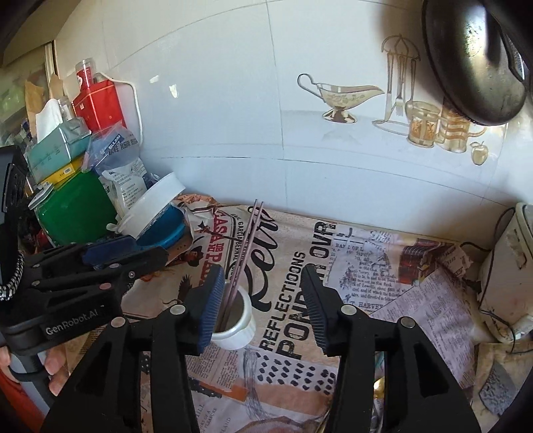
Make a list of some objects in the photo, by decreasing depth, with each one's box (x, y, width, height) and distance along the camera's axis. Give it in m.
blue bowl: [137, 205, 49, 44]; 0.435 m
white plastic lid: [116, 172, 69, 67]; 0.352 m
clear plastic bag: [82, 123, 77, 95]; 0.332 m
brown chopstick: [220, 202, 44, 128]; 0.270 m
white cup: [211, 285, 45, 65]; 0.231 m

